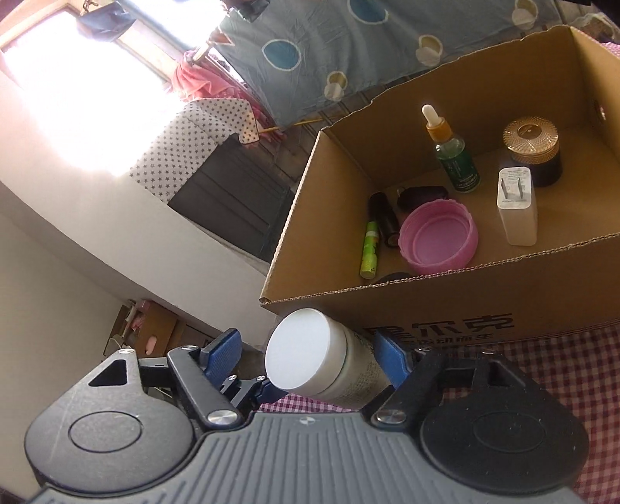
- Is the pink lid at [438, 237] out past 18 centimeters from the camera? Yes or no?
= Yes.
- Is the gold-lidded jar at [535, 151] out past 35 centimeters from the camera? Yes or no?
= No.
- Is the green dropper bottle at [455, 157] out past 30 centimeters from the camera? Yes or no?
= No.
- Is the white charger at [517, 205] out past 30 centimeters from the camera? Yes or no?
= No.
